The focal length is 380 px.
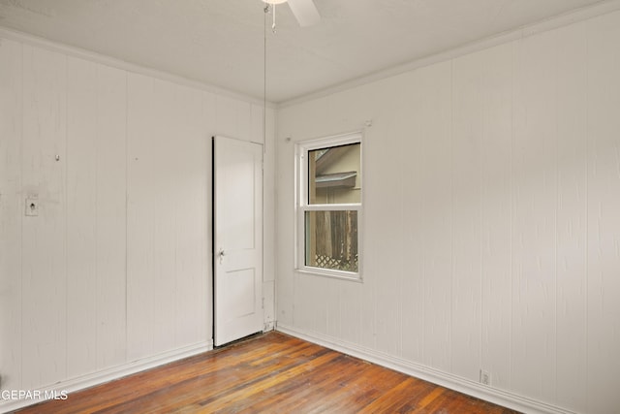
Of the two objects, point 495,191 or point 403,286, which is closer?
point 495,191

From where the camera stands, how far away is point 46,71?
2758mm

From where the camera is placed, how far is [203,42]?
9.10 ft

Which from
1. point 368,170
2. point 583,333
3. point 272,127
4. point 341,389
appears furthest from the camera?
point 272,127

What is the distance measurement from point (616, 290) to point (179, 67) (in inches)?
140

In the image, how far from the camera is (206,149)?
3707 millimetres

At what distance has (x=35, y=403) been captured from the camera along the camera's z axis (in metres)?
2.63

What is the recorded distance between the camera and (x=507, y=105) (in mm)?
2656

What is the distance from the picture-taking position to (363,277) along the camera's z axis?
3.50 metres

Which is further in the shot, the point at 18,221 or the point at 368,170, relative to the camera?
the point at 368,170

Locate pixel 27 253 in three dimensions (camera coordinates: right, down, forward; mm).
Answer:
(-1998, 329, 2658)

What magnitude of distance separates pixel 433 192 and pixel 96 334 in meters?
2.91

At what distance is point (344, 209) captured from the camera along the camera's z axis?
3.75 meters

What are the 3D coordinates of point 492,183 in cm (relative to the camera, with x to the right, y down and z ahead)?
(132, -17, 271)

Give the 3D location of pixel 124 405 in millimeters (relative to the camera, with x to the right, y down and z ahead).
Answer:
(-1294, 1386, 2621)

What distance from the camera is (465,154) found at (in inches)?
112

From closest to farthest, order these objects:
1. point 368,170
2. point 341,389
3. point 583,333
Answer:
point 583,333, point 341,389, point 368,170

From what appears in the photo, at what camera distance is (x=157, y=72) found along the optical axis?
3330 millimetres

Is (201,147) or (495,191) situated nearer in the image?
(495,191)

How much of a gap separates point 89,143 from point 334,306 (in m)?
2.61

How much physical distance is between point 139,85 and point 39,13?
927 millimetres

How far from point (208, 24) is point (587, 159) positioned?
2.57 meters

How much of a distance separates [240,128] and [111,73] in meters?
1.31
